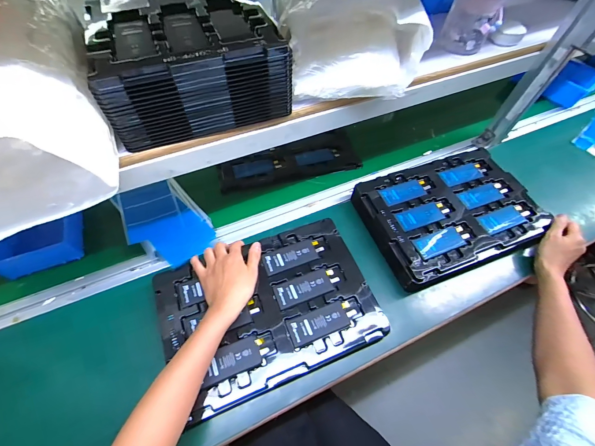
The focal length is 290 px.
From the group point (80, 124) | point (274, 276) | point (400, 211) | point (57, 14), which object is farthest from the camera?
point (400, 211)

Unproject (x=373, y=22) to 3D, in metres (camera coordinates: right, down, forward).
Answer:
(0.110, -0.288, 0.422)

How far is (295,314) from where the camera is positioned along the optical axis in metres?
0.473

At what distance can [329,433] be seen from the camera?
0.543 meters

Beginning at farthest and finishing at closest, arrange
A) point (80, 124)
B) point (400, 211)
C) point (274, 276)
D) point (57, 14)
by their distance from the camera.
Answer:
point (400, 211), point (274, 276), point (57, 14), point (80, 124)

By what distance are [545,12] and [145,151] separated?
862mm

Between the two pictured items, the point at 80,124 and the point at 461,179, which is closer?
the point at 80,124

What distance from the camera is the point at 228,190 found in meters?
0.654

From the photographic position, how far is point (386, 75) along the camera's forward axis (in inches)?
17.57

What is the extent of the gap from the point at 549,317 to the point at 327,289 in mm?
350

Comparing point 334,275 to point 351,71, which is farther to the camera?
point 334,275

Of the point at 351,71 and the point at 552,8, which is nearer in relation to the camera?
the point at 351,71

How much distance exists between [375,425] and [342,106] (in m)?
1.034

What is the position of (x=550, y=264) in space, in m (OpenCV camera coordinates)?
(0.448, 0.073, 0.522)

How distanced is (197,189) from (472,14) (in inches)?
23.26

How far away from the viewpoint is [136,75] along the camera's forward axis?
0.325 meters

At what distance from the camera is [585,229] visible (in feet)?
2.147

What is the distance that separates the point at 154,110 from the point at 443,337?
0.975m

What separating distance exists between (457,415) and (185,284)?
0.959m

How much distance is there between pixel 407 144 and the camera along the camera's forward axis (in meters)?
0.760

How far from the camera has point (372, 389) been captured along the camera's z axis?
1.013m

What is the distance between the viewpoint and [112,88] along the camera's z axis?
12.68 inches

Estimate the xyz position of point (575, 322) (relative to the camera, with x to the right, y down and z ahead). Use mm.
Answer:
(418, 150, 443)
